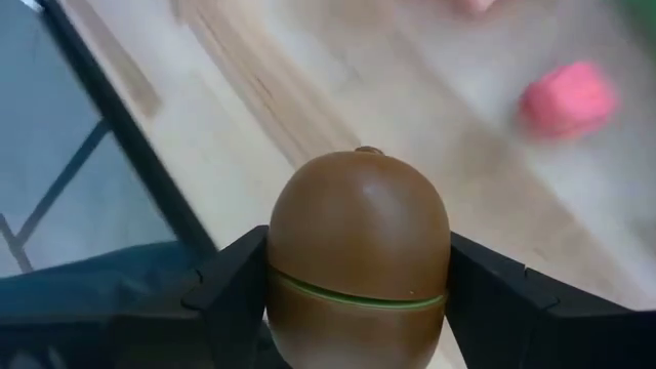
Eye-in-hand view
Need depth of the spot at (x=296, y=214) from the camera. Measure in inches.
About 3.3 inches
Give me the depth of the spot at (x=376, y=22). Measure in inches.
About 5.9 inches
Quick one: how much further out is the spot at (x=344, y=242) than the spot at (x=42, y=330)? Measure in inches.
About 1.7 inches
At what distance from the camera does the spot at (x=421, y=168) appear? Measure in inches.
About 5.8 inches
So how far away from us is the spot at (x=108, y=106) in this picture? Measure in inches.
About 8.6 inches
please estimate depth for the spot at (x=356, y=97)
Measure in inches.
About 6.1 inches
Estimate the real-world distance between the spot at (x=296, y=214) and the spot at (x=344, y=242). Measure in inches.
About 0.6 inches
